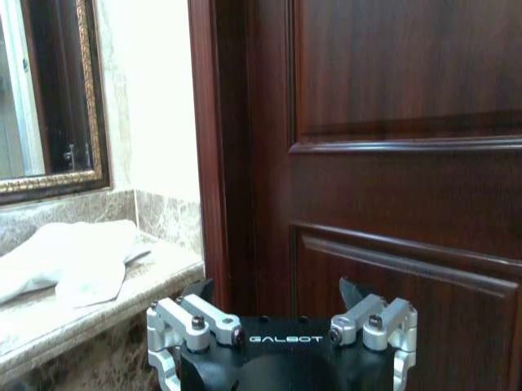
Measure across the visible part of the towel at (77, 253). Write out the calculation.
Actual size ≈ 18.9 cm
Edge pixels: (76, 222), (79, 307)
Size in the image = √((79 − 76)² + (307 − 222)²) = 85 px
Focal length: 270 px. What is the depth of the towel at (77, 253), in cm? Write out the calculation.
Depth = focal length × actual size ÷ size in the image = 270 × 18.9 ÷ 85 = 60.0 cm
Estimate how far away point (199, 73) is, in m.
0.624
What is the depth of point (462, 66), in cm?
41.5
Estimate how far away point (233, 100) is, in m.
0.649
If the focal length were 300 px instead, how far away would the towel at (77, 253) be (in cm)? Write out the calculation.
Depth = focal length × actual size ÷ size in the image = 300 × 18.9 ÷ 85 = 66.7 cm
